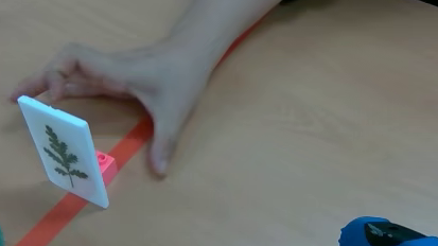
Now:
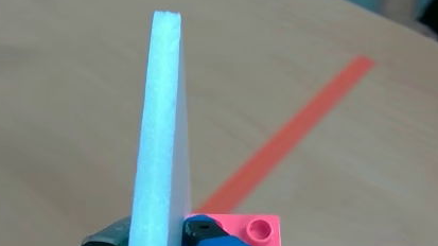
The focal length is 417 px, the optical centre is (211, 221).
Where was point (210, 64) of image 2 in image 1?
[150, 12]
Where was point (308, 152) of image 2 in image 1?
[229, 70]
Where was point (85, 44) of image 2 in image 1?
[46, 7]
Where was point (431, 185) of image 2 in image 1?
[325, 84]
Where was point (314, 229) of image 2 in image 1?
[233, 123]
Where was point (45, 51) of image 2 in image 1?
[14, 16]
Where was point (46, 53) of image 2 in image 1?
[15, 18]
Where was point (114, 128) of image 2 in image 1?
hidden
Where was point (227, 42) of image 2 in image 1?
out of view
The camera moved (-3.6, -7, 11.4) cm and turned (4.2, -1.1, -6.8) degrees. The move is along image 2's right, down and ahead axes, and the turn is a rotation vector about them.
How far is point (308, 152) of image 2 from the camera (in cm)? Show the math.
In image 1: (229, 70)
Lens distortion: small
With the camera's turn undone = (229, 70) rotated by (-4.2, 1.1, 6.8) degrees = (252, 107)
Shift in x = 252 − 308 = -56 px
Pixels from centre = 252 − 211 = 41 px
Depth = (focal length × move right − pixels from centre × move ahead) / shift = (417 × (-3.6) − 41 × 11.4) / (-56) = (-1501.2 − 467.4) / (-56) = -1968.6 / (-56) = 35.2 cm
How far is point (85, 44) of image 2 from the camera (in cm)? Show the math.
In image 1: (46, 7)
Lens distortion: too large to triangulate
Estimated depth ≈ 41.3 cm
